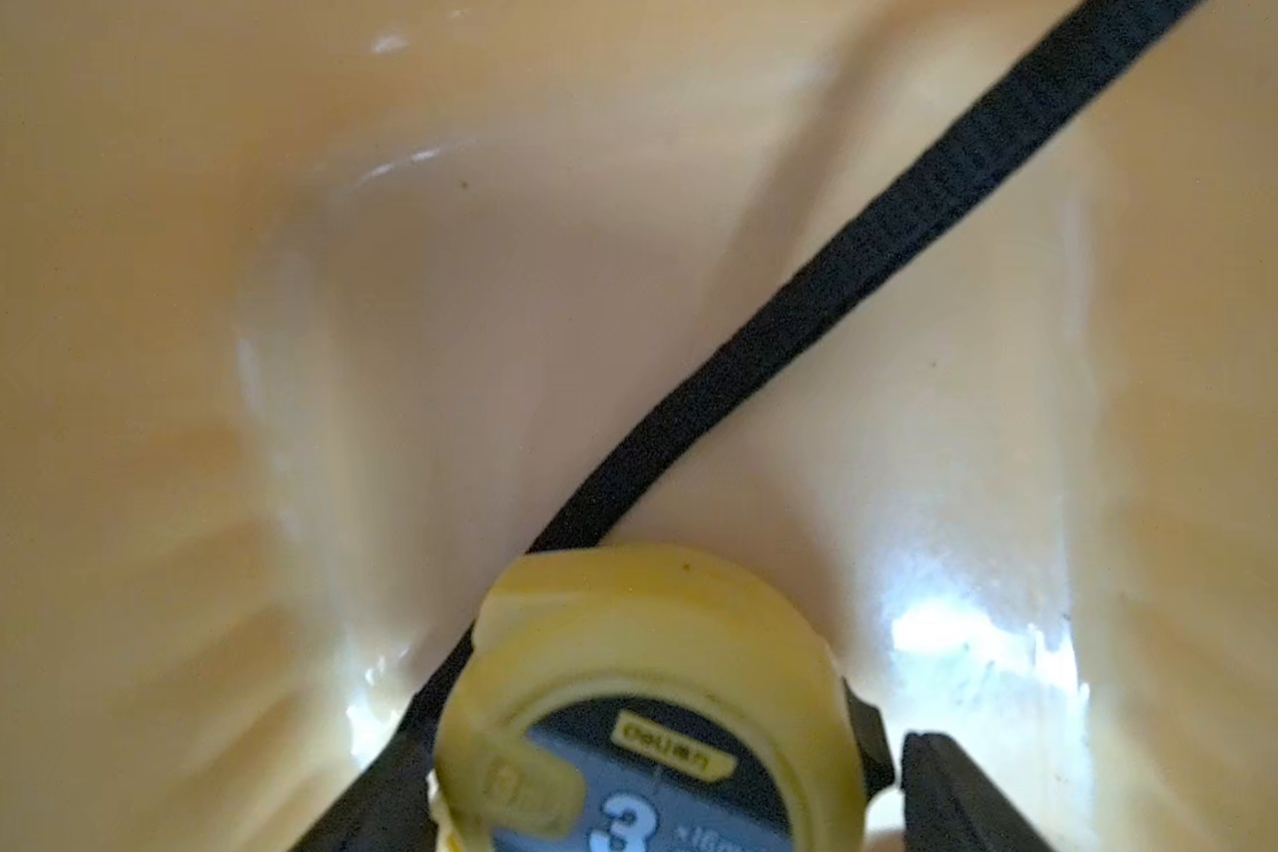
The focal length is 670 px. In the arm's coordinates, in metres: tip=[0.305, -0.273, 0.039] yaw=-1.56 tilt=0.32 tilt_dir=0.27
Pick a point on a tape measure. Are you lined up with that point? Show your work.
Tape measure: at (655, 786)
Spot straight below the gripper: (658, 780)
Error right in the image ≈ 0.001 m
Error up in the image ≈ 0.005 m
Image right, in the arm's axes = (cos(yaw), sin(yaw)) = (cos(-1.56), sin(-1.56)) = (0.011, -1.000)
Image up, in the arm's axes = (-sin(yaw), cos(yaw)) = (1.000, 0.011)
Move = error right · image right + error up · image up = 0.001 · (0.011, -1.000) + 0.005 · (1.000, 0.011) = (0.005, -0.001) m
Target = tip + move = (0.305, -0.273) + (0.005, -0.001) = (0.310, -0.274) m
Distance to move = √(0.005² + (-0.001)²) = 0.005 m
Lined up (within 0.02 m)? 0.005 < 0.02, so yes
